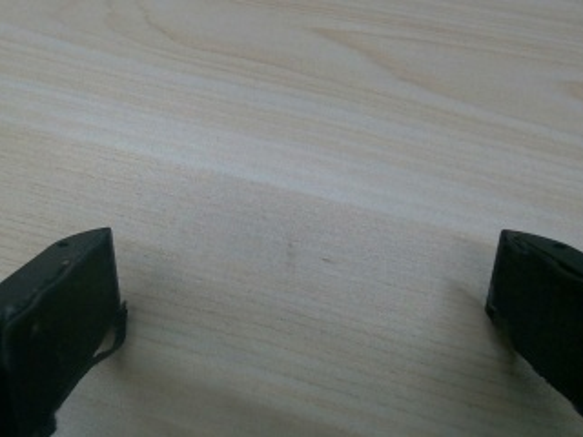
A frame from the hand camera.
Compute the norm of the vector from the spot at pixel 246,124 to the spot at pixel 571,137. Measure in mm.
104 millimeters
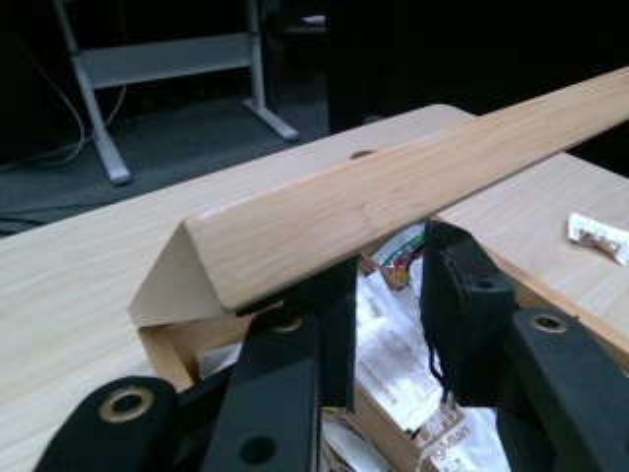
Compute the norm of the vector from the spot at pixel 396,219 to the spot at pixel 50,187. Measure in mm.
1960 millimeters
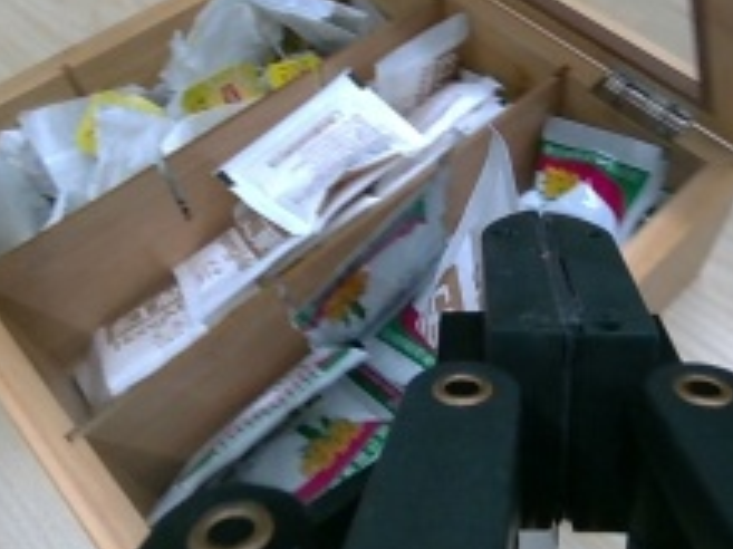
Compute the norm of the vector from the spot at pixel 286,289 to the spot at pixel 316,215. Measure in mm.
39 millimeters
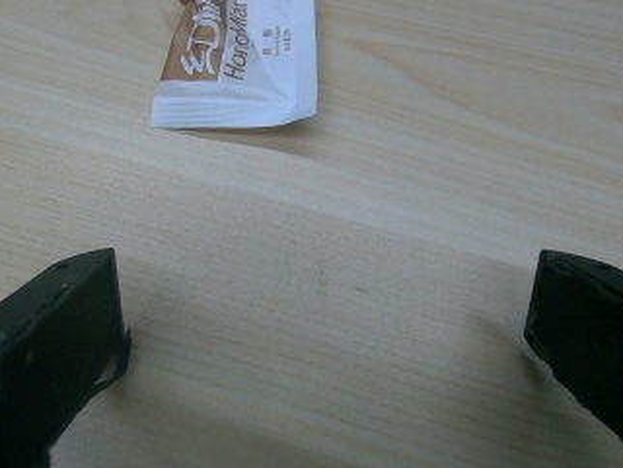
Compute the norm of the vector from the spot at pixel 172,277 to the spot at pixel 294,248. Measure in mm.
33 millimeters
